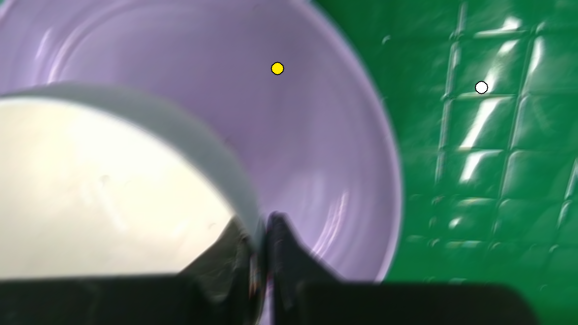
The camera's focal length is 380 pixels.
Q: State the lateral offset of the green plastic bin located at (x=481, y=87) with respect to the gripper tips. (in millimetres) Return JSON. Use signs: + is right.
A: {"right_mm": 94}
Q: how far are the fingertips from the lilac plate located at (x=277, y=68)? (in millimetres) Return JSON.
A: {"estimate_mm": 63}
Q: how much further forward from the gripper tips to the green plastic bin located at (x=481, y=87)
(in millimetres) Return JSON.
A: {"estimate_mm": 51}
